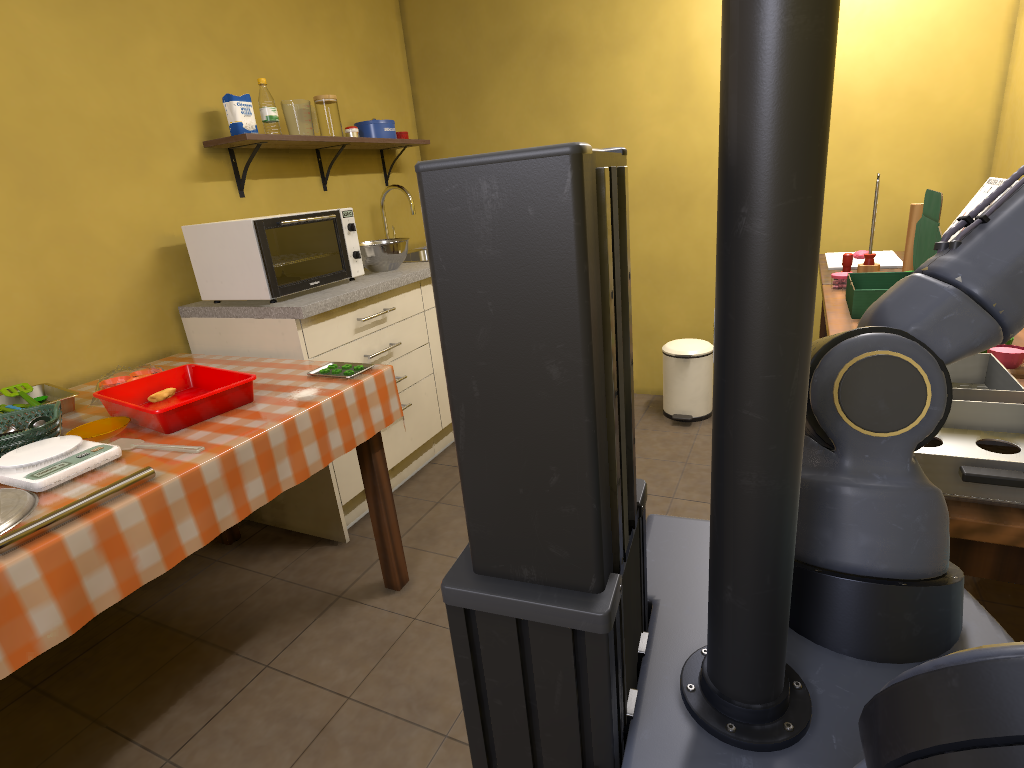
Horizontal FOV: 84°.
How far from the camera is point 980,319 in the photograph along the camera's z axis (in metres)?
0.44

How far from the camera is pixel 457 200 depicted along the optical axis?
0.29 m

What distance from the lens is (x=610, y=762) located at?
0.38m

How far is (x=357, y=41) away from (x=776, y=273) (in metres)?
3.18

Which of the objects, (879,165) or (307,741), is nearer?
(307,741)

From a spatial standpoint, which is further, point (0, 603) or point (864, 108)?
point (864, 108)

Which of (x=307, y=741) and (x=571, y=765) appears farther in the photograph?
(x=307, y=741)

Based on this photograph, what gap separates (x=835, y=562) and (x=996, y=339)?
21.8 cm

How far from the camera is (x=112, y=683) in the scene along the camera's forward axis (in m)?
1.60

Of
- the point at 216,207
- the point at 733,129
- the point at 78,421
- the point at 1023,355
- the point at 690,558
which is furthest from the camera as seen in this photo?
the point at 216,207

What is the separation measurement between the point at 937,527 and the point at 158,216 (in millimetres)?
2344

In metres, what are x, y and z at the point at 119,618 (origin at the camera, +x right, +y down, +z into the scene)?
(-1.291, 0.771, 1.866)

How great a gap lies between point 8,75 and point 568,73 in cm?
223.2

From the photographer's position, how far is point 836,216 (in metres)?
2.58

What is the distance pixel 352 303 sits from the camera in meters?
2.09

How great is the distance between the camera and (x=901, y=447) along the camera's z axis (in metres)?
0.45

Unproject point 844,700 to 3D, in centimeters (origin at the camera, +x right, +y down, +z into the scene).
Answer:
(23.9, 22.7, 40.7)

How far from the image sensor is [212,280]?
2.01 meters

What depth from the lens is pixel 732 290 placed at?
30.7 cm

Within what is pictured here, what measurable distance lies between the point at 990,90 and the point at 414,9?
2.71 meters

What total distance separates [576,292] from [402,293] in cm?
215.1

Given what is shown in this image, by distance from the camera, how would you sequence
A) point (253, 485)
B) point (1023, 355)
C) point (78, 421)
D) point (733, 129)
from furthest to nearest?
point (78, 421)
point (253, 485)
point (1023, 355)
point (733, 129)

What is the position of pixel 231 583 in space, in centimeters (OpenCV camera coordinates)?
(-98.1, 69.8, 198.3)
